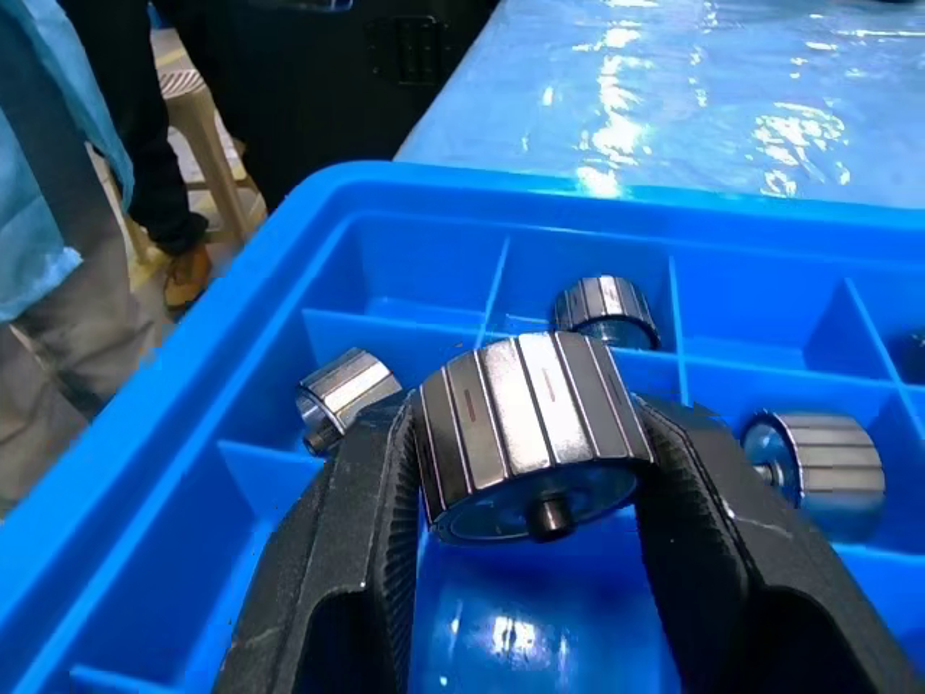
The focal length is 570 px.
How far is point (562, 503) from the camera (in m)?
0.084
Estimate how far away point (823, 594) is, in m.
0.058
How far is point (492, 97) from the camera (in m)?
0.391
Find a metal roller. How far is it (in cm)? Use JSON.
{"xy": [535, 447], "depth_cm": 7.7}
